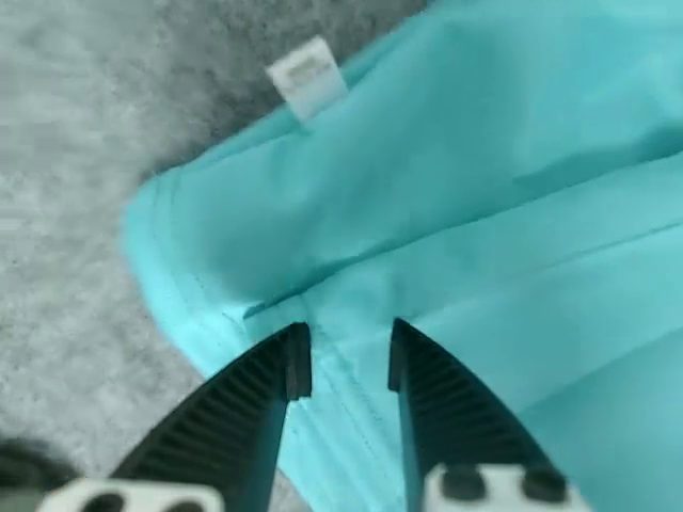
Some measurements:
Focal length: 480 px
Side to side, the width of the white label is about 0.6 inches.
